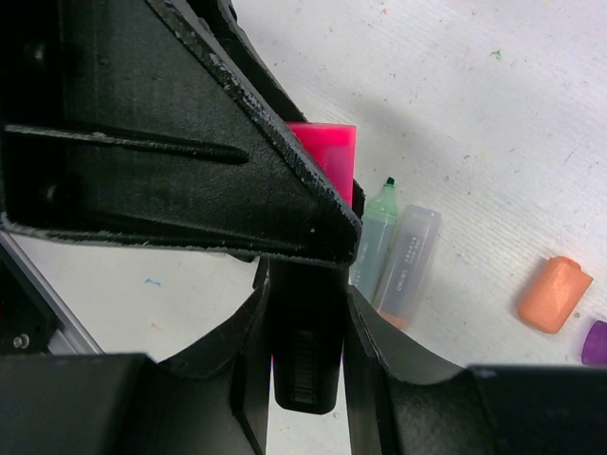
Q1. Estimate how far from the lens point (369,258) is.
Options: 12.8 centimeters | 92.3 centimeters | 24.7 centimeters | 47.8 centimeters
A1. 24.7 centimeters

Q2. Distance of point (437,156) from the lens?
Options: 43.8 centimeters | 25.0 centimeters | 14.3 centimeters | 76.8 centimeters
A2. 25.0 centimeters

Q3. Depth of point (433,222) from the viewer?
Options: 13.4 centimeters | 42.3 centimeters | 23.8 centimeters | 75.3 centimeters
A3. 23.8 centimeters

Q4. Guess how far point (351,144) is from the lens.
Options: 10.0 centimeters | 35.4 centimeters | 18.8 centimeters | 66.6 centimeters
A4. 10.0 centimeters

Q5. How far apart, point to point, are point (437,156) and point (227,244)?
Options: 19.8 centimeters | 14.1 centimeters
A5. 19.8 centimeters

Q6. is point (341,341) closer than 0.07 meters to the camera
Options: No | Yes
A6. No

